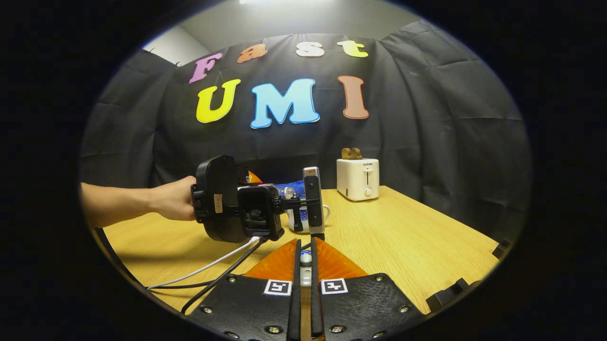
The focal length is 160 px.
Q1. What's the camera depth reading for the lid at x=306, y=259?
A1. 9.8 cm.

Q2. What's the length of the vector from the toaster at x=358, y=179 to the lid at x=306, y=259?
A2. 45.3 cm.

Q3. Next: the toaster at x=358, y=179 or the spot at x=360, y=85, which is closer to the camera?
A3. The toaster at x=358, y=179.

